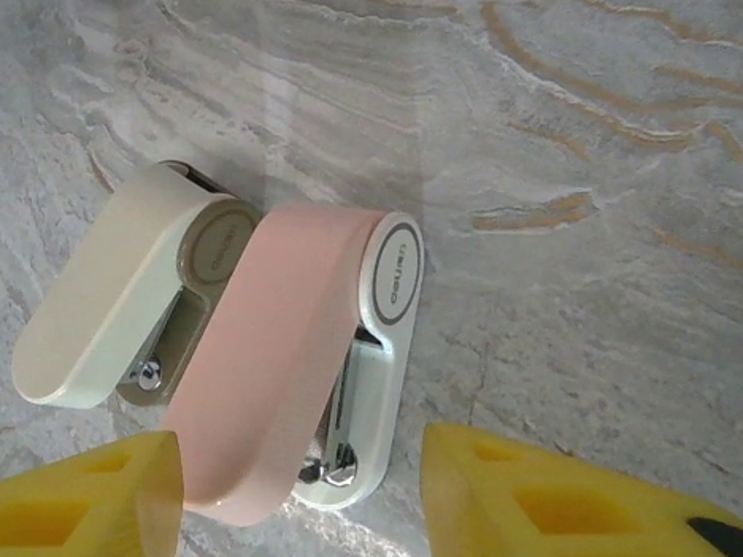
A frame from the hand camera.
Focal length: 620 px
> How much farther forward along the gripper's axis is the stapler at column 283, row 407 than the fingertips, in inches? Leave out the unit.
0.5
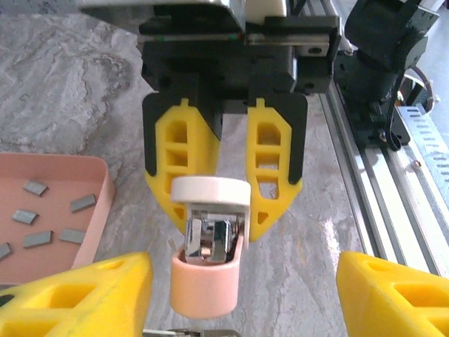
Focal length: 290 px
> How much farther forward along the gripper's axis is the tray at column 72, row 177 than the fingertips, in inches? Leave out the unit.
8.7
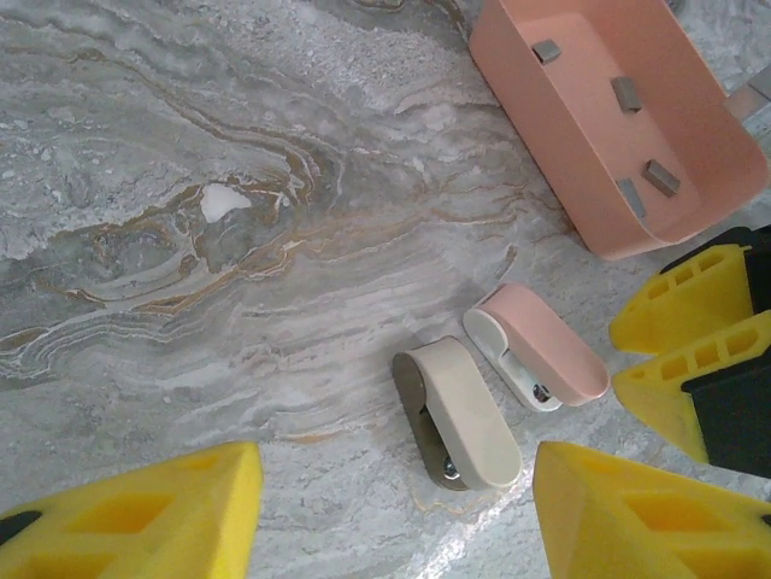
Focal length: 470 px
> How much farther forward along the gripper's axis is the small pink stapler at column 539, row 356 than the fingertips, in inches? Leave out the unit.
4.2
